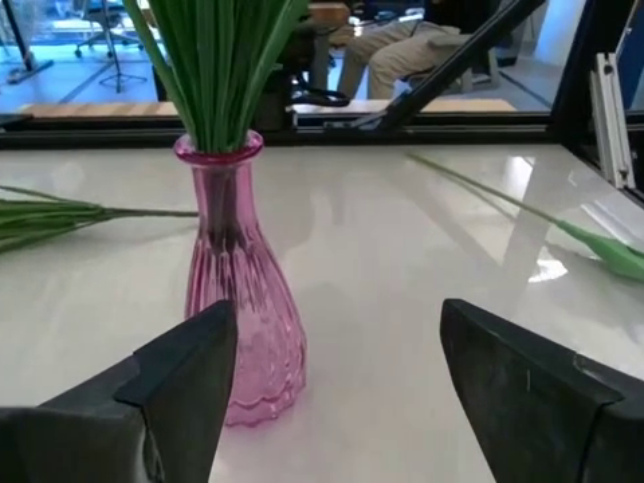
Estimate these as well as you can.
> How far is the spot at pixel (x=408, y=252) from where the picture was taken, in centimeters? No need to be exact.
35 centimeters.
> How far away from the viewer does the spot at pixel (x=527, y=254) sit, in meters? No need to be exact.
0.35 meters.
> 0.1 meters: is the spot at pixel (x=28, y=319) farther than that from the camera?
Yes.
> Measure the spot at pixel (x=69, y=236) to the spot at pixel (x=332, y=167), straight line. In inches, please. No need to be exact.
11 inches.
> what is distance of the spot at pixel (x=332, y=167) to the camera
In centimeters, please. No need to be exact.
48 centimeters.
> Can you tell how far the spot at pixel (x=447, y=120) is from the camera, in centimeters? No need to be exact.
56 centimeters.
